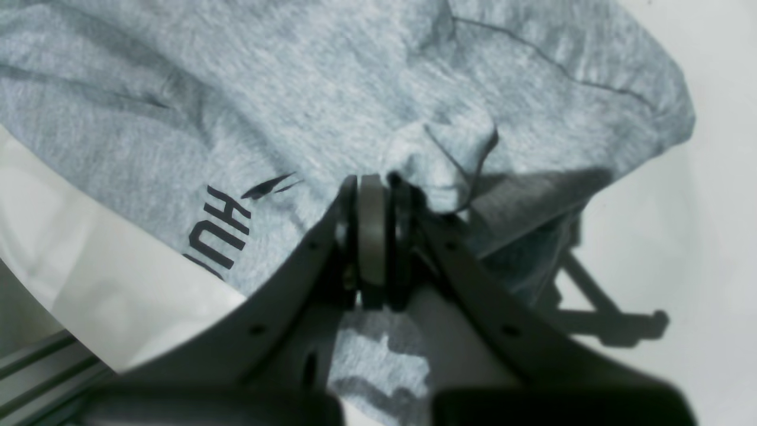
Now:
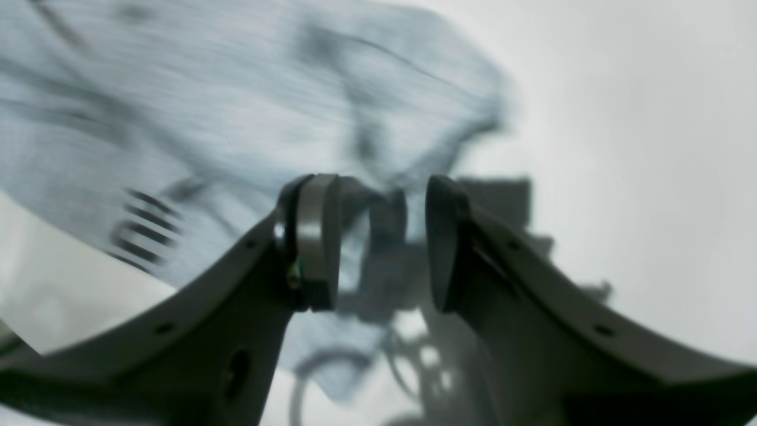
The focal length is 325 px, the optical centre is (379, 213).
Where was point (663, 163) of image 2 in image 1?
out of view
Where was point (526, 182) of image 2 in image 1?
moved
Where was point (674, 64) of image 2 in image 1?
out of view
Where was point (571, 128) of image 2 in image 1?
[724, 117]
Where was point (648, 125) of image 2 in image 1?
out of view
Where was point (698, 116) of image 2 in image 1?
out of view
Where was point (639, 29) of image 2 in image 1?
out of view
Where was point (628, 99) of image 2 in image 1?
out of view
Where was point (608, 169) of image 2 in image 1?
out of view
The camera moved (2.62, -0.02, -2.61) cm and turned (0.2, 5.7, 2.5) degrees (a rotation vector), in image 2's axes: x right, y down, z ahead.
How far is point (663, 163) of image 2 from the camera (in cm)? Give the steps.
Same point in image 1: out of view, so can't triangulate
Depth: about 16.9 cm
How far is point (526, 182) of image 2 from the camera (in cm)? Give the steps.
Same point in image 1: it moved, so can't triangulate
Depth: about 18.2 cm
